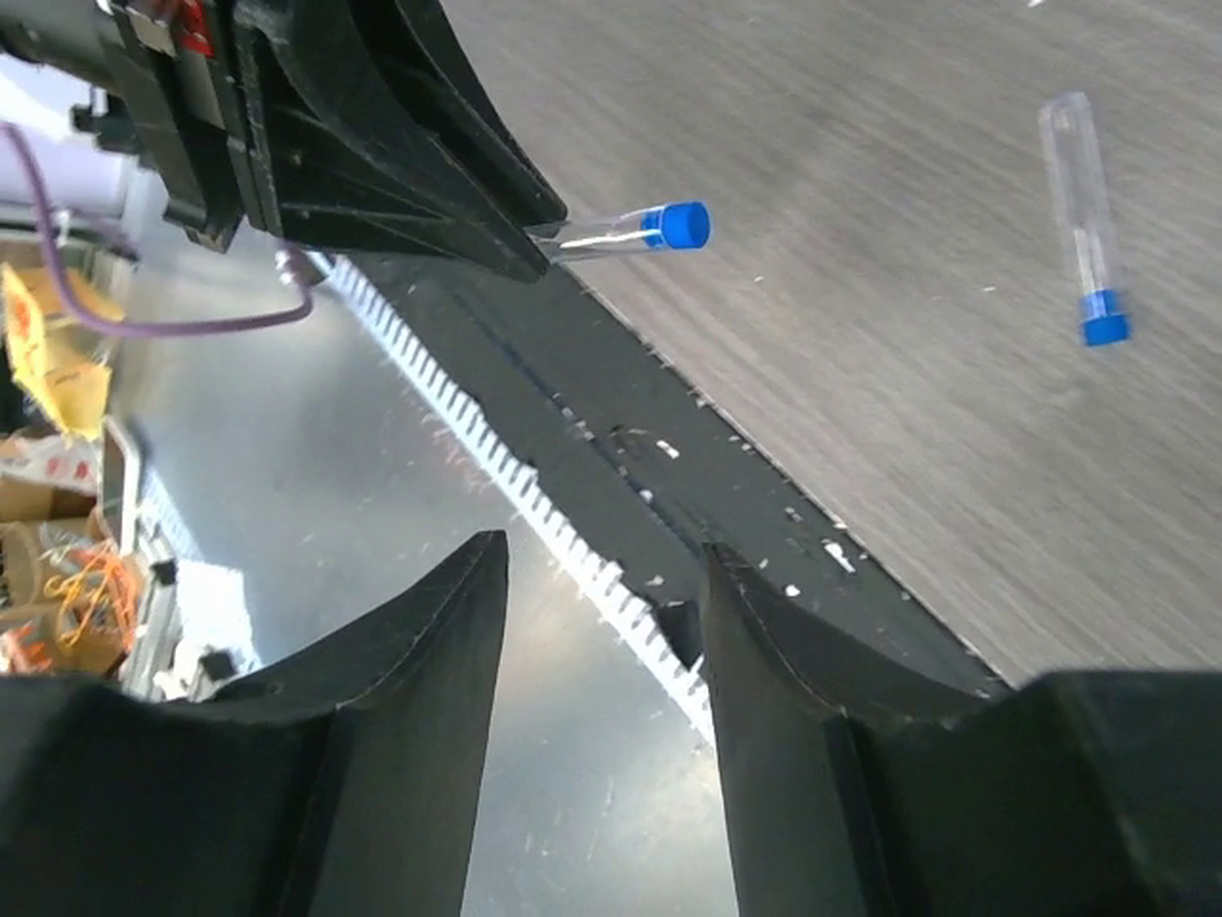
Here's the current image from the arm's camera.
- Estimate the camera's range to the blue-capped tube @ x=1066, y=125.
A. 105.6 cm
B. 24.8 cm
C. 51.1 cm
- B.
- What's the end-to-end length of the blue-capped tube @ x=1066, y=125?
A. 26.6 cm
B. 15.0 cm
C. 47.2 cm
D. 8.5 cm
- D.
